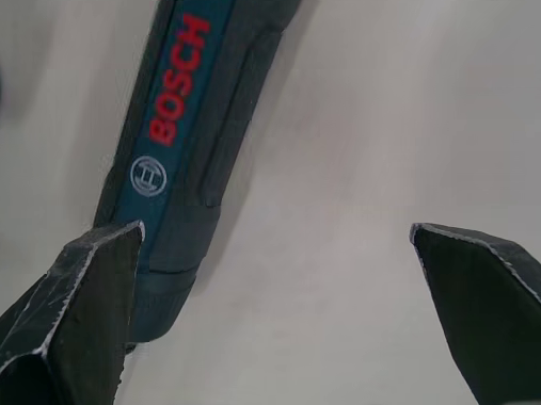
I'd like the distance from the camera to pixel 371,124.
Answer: About 14.2 cm.
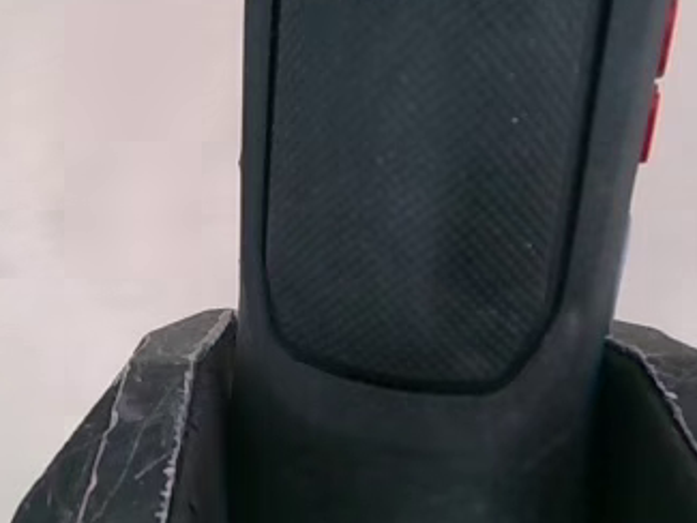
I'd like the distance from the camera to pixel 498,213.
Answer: About 6.8 cm.
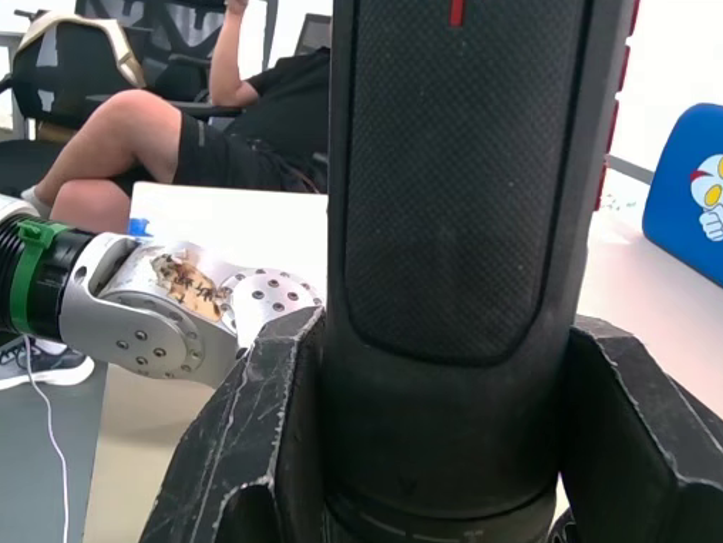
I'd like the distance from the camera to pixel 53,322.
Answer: About 26.2 cm.
